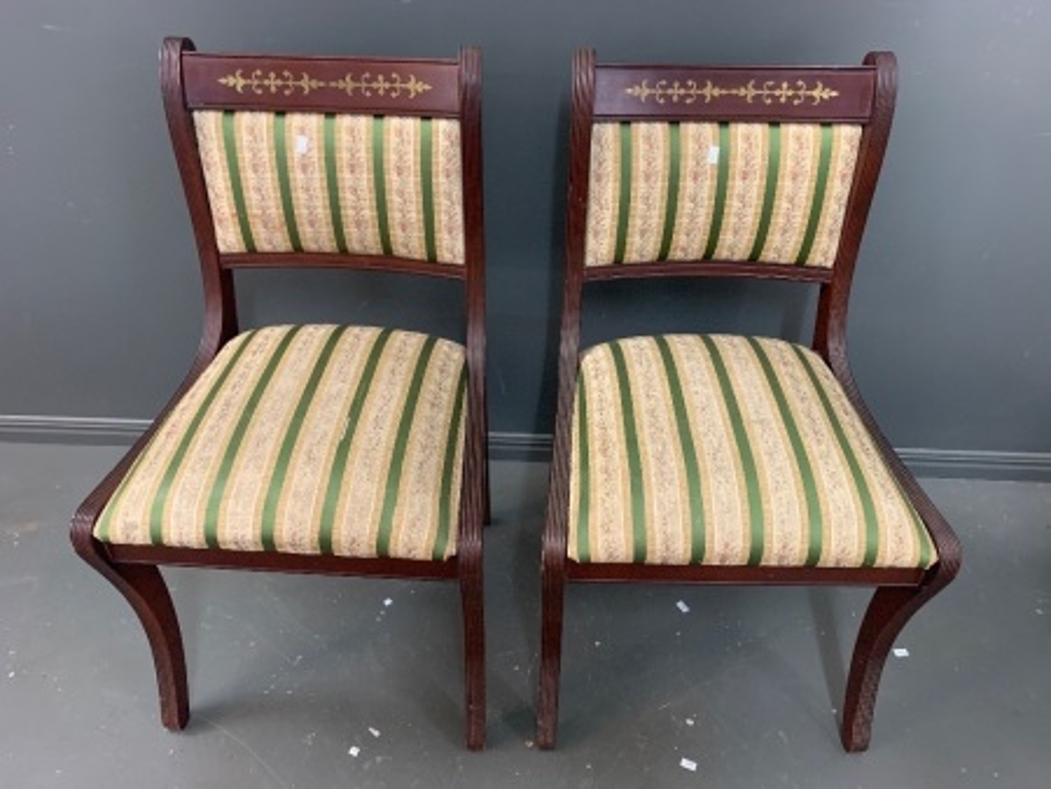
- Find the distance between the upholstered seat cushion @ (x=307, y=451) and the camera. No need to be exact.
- 1.8 meters.
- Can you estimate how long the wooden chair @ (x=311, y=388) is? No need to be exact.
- 0.9 meters.
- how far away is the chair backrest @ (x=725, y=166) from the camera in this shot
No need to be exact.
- 1.9 meters.
